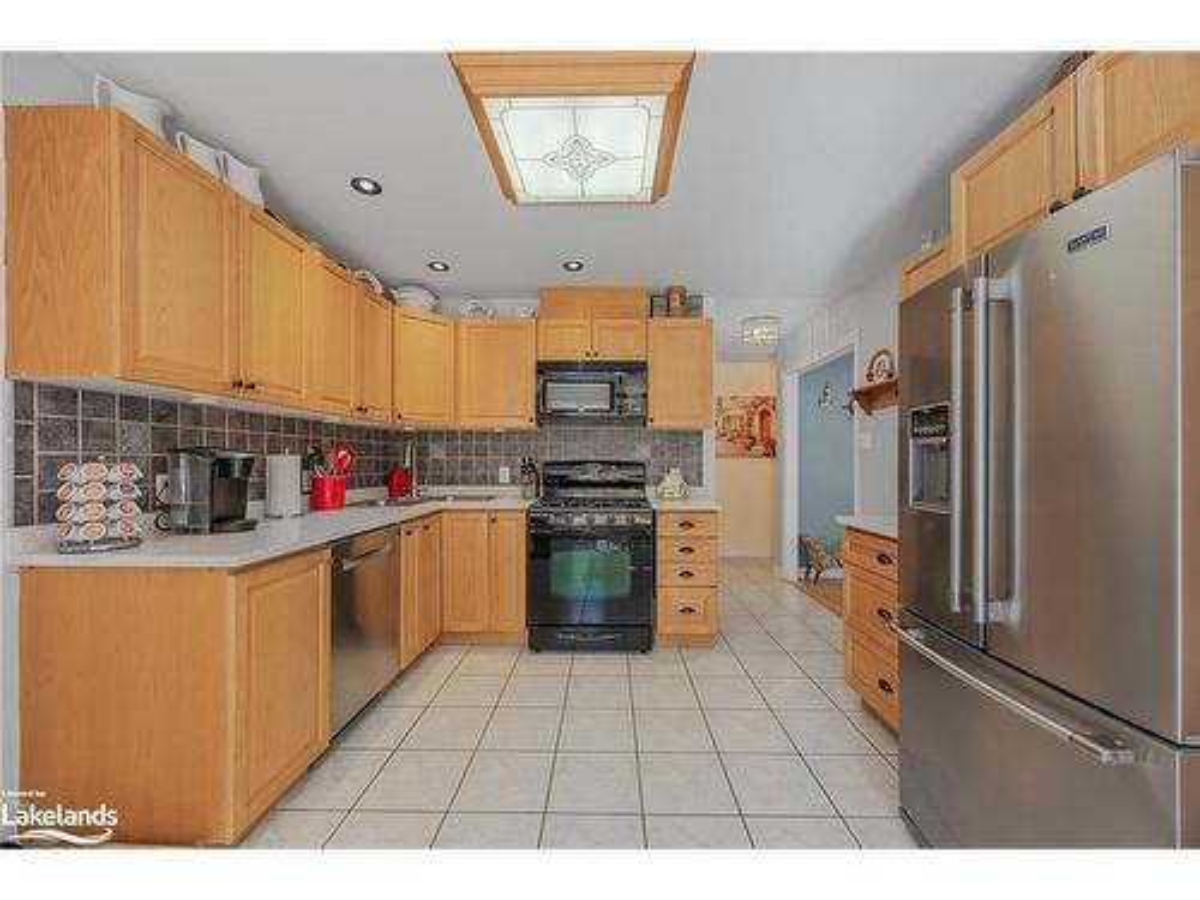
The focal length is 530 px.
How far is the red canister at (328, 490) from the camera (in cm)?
284.1
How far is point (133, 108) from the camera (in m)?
1.731
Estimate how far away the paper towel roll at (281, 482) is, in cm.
250.6
